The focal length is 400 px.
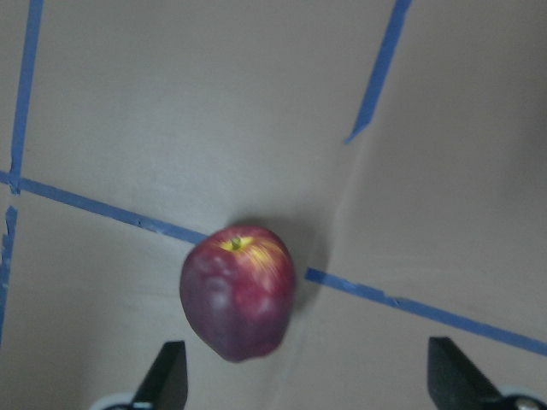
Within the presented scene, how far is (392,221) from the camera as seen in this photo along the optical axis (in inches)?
11.04

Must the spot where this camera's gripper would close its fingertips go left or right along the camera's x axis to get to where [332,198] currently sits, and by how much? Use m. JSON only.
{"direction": "right", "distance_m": 0.029}

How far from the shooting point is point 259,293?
0.790ft

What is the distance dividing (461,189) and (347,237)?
8.3 cm

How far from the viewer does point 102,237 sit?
310 millimetres

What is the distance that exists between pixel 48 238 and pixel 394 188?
270 mm

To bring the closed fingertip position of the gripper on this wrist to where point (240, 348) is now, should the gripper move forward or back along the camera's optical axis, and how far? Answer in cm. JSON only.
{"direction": "forward", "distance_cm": 8.7}

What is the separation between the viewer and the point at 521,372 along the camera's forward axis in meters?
0.293

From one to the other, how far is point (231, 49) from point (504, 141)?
19.2cm

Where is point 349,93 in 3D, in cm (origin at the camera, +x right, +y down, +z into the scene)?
(5.0, -7.5, 26.6)

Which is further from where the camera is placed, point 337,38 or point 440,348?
point 337,38

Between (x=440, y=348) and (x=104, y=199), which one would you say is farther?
(x=104, y=199)

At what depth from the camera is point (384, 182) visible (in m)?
0.276

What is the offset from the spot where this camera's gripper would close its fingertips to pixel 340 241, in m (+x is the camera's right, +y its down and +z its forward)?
(0.035, -0.031, 0.127)

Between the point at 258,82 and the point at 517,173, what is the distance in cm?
18.4

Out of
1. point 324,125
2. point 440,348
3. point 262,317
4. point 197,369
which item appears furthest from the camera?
point 197,369

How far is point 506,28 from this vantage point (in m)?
0.247

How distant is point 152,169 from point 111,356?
0.165m

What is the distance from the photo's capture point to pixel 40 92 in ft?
0.959

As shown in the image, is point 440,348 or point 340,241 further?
point 340,241

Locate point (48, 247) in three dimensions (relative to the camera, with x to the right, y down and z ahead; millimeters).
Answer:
(-182, 34, 318)

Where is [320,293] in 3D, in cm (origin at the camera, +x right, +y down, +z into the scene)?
(3.4, 6.6, 29.8)

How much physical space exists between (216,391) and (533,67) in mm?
329

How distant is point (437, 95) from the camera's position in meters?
0.260

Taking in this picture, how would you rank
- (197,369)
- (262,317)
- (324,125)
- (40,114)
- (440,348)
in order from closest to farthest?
(440,348) < (262,317) < (324,125) < (40,114) < (197,369)

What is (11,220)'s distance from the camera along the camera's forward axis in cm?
31.8

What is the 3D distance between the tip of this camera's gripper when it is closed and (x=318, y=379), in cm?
17.4
